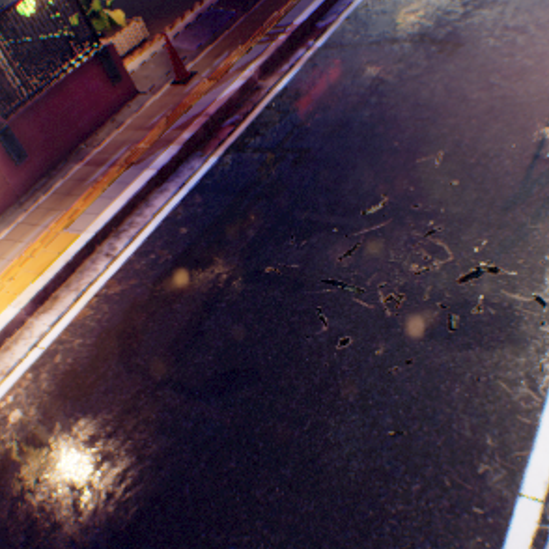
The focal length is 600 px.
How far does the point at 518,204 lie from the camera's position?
233 inches

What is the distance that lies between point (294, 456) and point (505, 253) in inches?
106

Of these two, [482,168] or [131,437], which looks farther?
[482,168]

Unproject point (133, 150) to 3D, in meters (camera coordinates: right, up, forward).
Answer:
(-2.15, 1.88, 9.25)

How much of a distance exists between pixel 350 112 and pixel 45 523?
6303 millimetres

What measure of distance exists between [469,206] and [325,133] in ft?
8.95

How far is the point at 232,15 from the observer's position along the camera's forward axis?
12418mm

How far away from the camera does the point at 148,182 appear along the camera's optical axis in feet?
27.5

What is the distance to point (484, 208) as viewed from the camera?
6042mm

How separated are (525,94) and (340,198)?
2.68 meters

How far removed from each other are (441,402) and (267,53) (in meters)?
7.75

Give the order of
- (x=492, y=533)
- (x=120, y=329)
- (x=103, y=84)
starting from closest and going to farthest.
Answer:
(x=492, y=533)
(x=120, y=329)
(x=103, y=84)

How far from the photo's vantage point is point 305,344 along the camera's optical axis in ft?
17.8

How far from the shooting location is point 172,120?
31.6ft

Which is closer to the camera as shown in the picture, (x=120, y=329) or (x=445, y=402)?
(x=445, y=402)

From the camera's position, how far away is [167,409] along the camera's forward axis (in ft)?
17.6

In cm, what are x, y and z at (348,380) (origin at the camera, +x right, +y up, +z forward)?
(62, -89, 498)

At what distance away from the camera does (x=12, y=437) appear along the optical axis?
5.74 metres

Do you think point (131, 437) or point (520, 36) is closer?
point (131, 437)

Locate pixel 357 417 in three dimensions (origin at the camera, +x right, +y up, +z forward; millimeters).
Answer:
(659, -1138, 4674)

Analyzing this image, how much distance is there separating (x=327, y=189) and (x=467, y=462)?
3.92 m

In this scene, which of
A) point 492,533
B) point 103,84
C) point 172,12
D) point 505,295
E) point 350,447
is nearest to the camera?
point 492,533

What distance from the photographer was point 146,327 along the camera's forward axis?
6335 mm
